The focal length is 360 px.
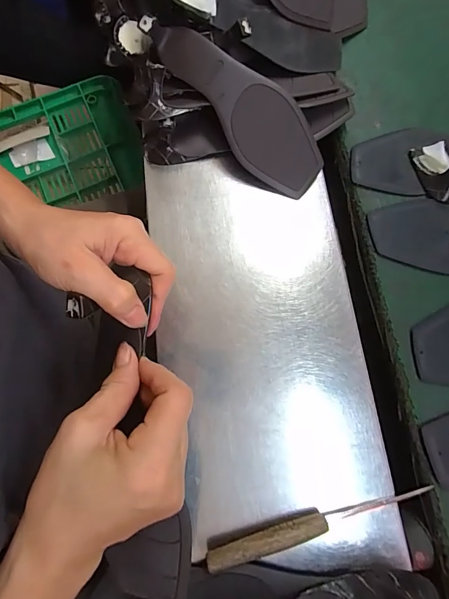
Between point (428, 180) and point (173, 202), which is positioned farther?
point (428, 180)

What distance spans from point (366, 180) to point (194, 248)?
0.217 meters

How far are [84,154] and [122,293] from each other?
0.521 meters

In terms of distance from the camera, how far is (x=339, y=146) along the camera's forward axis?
41.2cm

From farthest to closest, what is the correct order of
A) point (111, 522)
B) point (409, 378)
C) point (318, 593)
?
point (409, 378) > point (318, 593) > point (111, 522)

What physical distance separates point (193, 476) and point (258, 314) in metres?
0.154

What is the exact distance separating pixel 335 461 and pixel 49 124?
0.689 meters

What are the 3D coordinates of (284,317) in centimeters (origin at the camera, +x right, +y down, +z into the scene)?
(5.6, 1.1, 36.1)

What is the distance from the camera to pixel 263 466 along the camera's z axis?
0.338 metres

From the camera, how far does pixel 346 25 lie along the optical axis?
423 mm

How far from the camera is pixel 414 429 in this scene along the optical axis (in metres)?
0.375

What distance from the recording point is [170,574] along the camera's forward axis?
278mm

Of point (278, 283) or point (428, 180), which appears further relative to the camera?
point (428, 180)

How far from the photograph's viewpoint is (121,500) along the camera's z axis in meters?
0.192

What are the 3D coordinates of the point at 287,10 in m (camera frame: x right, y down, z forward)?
(0.071, -0.338, 0.372)

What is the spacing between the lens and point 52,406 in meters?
0.286

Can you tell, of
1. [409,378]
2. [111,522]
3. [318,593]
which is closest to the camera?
[111,522]

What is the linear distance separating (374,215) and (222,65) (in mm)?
230

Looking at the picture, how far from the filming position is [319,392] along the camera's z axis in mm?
353

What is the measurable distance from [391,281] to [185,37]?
335 mm

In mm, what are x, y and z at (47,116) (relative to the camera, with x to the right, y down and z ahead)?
(-344, -359, 615)

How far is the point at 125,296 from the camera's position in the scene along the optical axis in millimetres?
221

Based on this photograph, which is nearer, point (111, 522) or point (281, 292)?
point (111, 522)
